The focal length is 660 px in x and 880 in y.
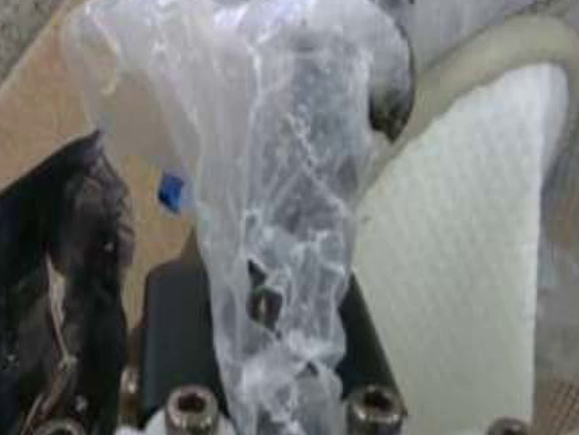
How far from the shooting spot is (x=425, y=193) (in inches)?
6.28

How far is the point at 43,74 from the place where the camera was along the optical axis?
0.530 metres

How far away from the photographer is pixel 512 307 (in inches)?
6.54

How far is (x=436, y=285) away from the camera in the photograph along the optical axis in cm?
16.3

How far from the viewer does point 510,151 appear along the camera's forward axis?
0.161 m

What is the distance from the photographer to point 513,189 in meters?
0.163

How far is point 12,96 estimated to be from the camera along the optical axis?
0.512 meters

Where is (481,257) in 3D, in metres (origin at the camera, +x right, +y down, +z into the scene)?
(0.044, 0.007, 0.163)

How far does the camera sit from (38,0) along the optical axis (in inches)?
22.60

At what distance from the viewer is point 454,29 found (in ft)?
0.494
